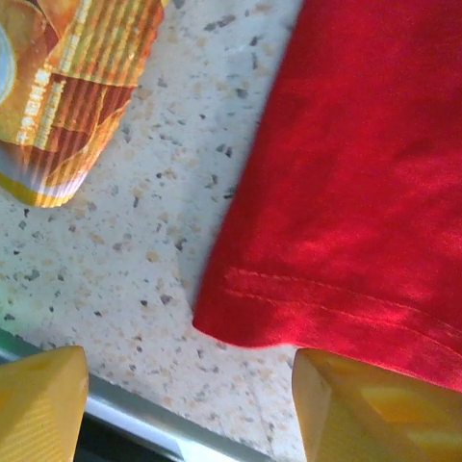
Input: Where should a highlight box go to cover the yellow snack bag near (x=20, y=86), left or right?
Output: Left.
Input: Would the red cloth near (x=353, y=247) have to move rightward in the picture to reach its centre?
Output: No.
